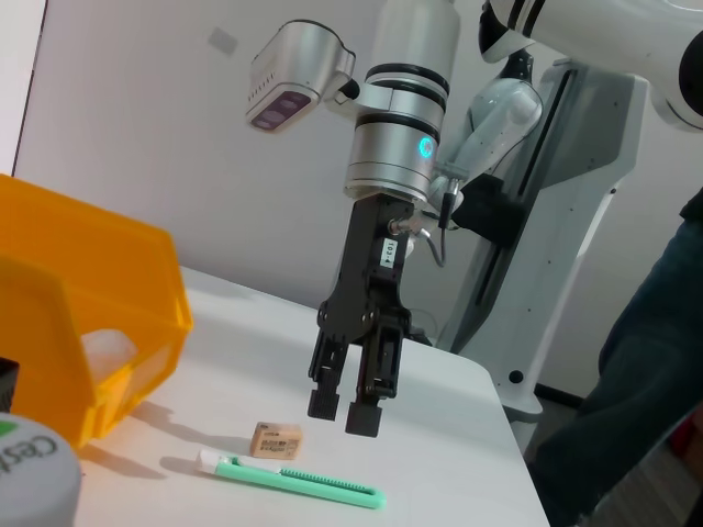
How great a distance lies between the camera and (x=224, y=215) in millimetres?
818

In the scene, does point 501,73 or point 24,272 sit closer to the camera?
point 24,272

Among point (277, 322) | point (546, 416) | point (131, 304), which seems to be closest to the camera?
point (131, 304)

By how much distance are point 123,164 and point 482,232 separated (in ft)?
4.613

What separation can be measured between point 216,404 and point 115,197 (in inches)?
15.66

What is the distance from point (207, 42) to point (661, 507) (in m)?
2.301

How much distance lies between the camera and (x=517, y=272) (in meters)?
2.016

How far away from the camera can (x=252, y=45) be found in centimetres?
76.4

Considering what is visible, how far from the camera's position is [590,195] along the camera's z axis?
6.329ft

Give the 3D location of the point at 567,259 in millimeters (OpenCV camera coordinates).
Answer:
(660, -19, 1988)

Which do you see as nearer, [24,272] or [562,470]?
[24,272]

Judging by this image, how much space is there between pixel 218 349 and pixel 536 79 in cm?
200.0

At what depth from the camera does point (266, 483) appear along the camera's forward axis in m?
0.425

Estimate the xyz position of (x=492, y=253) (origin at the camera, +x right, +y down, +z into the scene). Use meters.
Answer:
(0.459, -0.040, 2.067)

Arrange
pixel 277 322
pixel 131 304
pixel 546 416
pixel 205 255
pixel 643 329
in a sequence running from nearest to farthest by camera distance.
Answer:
1. pixel 131 304
2. pixel 277 322
3. pixel 205 255
4. pixel 643 329
5. pixel 546 416

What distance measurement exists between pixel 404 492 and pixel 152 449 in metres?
0.176

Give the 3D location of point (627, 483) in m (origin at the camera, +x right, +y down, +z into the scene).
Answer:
(1.027, 0.790, 2.448)

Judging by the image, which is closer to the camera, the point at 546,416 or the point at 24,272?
the point at 24,272

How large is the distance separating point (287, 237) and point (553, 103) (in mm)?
1398

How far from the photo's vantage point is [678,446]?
9.494 ft

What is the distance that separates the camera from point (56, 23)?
0.756 metres

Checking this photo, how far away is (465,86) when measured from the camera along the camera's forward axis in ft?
8.606

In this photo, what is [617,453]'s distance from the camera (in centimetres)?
141.6
